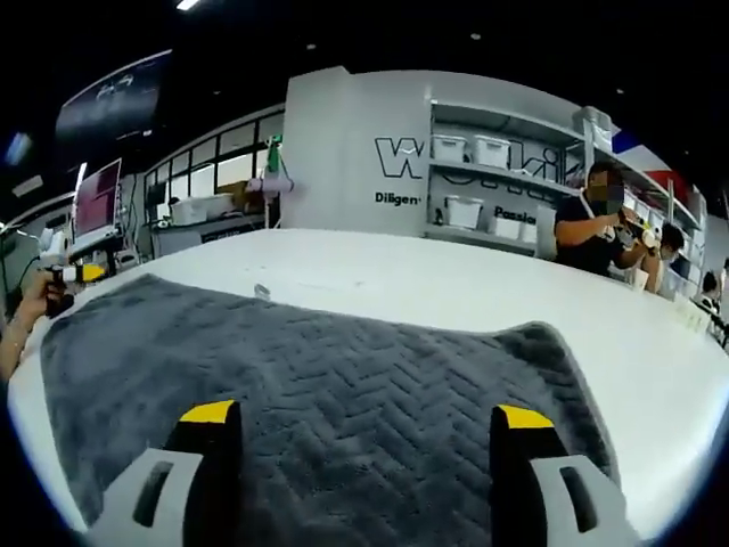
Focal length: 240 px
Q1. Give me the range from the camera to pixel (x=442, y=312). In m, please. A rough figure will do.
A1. 0.30 m

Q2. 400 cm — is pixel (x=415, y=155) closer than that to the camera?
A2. yep

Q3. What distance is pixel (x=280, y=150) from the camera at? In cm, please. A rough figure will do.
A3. 234 cm

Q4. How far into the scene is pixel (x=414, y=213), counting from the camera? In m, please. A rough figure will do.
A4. 2.44 m

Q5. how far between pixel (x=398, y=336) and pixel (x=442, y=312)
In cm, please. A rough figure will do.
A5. 9 cm

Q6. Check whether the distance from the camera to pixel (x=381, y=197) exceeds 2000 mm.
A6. yep

